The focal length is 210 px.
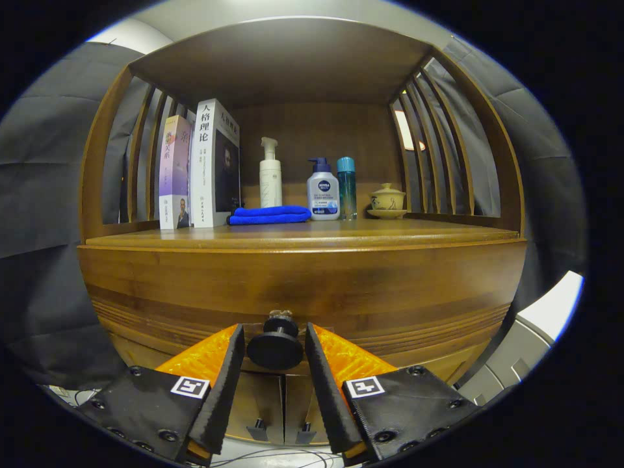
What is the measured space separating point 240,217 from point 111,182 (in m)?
0.719

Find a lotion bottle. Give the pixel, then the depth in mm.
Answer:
(324, 191), 400 mm

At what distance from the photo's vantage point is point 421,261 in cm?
15.7

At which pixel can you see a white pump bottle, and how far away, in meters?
(270, 173), 0.393 meters

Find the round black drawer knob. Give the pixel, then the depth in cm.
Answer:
[275,351], 11.5 cm

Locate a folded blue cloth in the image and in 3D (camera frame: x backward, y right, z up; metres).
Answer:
(269, 215), at (-0.348, -0.070, 0.036)

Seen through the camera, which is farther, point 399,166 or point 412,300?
point 399,166

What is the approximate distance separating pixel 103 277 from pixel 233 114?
54.5 centimetres

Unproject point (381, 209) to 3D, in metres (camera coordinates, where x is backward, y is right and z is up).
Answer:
(-0.435, 0.148, 0.059)

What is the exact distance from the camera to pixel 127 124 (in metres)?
0.562

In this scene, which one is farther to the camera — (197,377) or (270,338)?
(270,338)

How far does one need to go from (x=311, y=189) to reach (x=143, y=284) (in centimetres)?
33.4

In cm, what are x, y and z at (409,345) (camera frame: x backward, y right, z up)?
(-16.8, 10.2, -12.3)

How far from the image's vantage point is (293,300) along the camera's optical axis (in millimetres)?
157

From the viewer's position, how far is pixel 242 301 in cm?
15.6

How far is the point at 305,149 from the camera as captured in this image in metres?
0.495

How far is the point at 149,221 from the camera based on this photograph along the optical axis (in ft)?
0.957

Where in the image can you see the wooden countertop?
(378,236)

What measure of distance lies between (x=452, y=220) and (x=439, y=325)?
223 mm

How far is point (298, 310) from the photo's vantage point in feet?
0.518

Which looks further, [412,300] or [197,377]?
[412,300]

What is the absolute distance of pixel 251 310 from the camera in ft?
0.514
